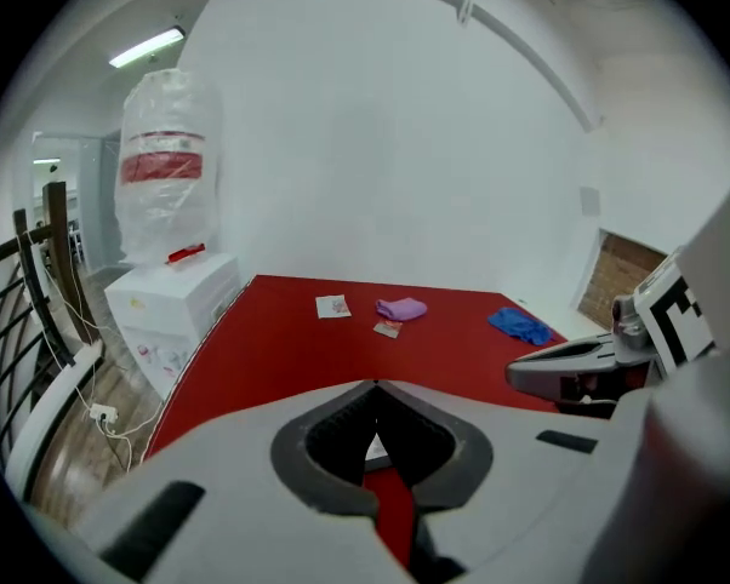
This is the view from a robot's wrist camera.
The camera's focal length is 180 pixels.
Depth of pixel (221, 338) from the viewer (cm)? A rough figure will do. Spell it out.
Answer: Thirty-three centimetres.
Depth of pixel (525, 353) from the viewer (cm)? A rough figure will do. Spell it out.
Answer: Forty-two centimetres.
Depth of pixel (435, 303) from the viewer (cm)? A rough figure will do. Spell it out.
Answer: Sixty-three centimetres.
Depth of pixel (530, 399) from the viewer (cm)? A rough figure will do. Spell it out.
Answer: Twenty-eight centimetres.
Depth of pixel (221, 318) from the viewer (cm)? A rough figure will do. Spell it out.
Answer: Thirty-eight centimetres.
